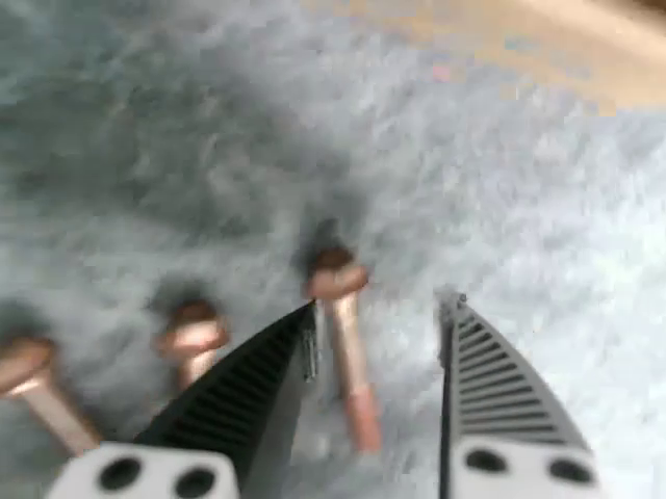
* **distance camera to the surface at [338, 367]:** 15.1 centimetres
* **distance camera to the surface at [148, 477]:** 7.1 centimetres
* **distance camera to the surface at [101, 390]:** 13.1 centimetres
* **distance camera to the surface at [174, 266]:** 12.8 centimetres
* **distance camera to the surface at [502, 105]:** 14.4 centimetres
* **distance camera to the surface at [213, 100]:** 12.0 centimetres
